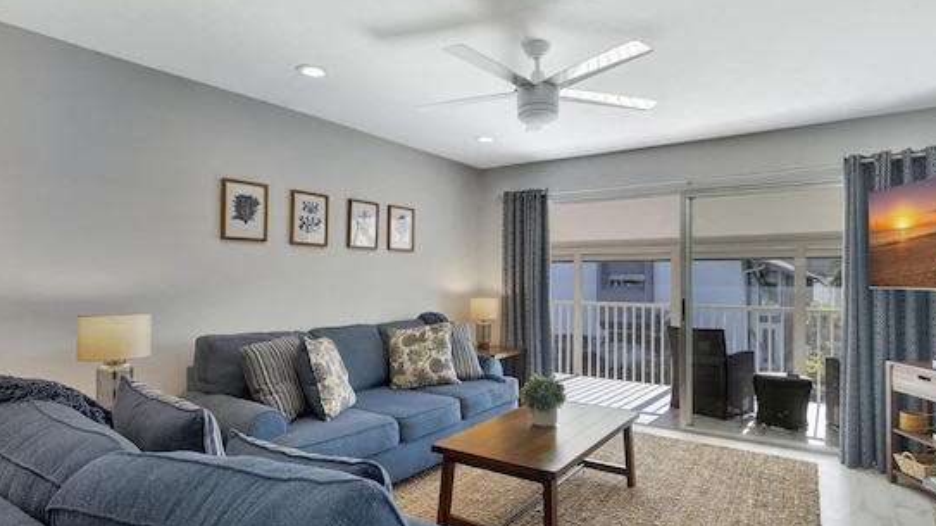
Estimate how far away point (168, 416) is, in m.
1.31
